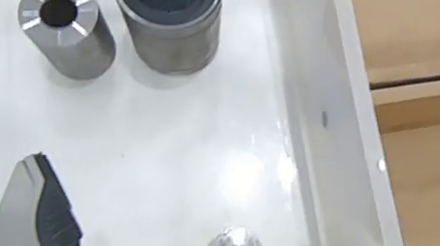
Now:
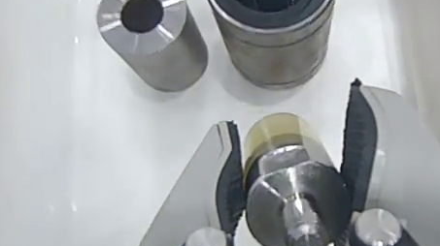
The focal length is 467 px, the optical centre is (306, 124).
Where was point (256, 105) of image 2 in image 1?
[159, 89]
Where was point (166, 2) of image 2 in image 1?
[79, 2]
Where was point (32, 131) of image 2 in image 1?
out of view
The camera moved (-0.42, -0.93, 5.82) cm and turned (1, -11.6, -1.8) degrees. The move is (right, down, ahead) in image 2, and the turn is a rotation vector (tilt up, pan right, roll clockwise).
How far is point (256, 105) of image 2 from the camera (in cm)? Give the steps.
Match in image 1: (159, 89)
Lens distortion: small
With the camera's turn undone = (159, 89) rotated by (-1, 11.6, 1.8) degrees = (259, 96)
Disparity in y = 96 - 105 = -9 px, too small to triangulate
Depth: about 23.9 cm
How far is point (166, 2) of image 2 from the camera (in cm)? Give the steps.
Match in image 1: (79, 2)
Lens distortion: small
With the camera's turn undone = (79, 2) rotated by (-1, 11.6, 1.8) degrees = (191, 14)
Disparity in x = 191 - 166 = 25 px
Pixels from centre = 191 - 306 = -115 px
Depth = (focal length * move right - pixels from centre * move ahead) / disparity = (467 * (-0.42) - (-115) * 5.82) / 25 = (-196.14 - (-669.3)) / 25 = 473.16 / 25 = 18.9 cm
